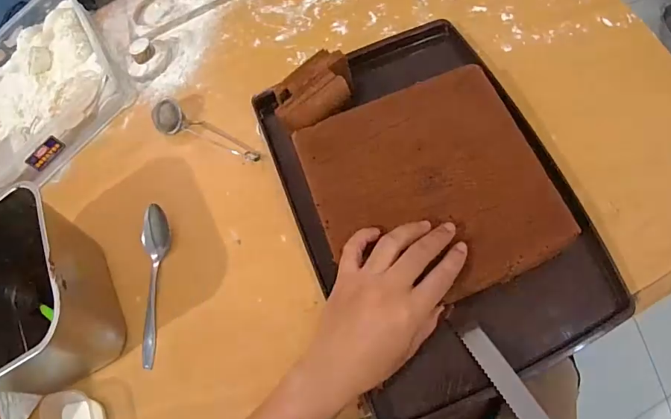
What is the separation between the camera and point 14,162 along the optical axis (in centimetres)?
49.6

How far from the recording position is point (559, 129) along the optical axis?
16.62 inches

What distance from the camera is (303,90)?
0.42m

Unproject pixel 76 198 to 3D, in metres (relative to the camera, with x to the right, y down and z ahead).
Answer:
(-0.318, -0.014, 0.499)

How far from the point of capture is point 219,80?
53.0 cm

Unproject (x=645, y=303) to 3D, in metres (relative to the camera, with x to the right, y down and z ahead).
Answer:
(0.288, 0.087, 0.350)

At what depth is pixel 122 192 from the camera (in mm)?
490

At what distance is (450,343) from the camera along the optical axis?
368 mm

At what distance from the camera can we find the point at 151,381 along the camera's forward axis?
1.333ft

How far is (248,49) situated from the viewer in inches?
21.42

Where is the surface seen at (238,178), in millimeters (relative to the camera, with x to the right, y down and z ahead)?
(-101, -33, 471)

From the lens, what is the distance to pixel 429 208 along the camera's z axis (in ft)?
1.20

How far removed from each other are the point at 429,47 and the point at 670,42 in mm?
1241
